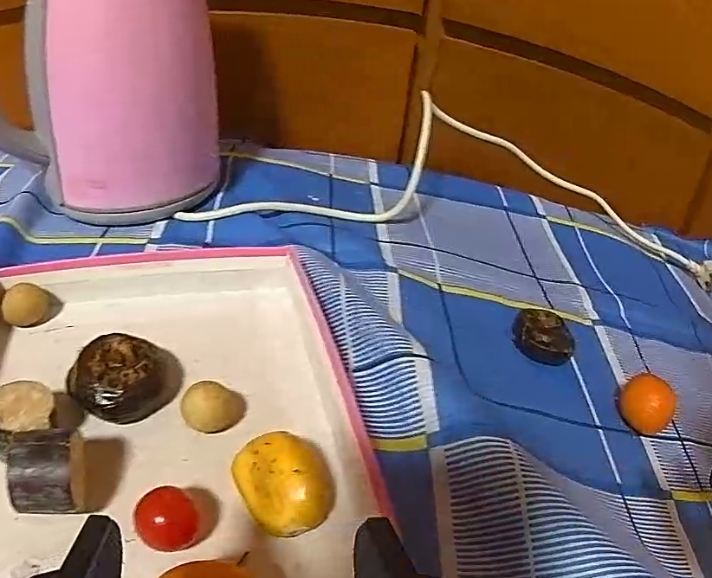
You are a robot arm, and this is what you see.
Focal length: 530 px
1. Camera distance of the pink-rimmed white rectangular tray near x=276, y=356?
~28 cm
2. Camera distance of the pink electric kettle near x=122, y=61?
~31 cm
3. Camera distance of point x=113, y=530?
~9 cm
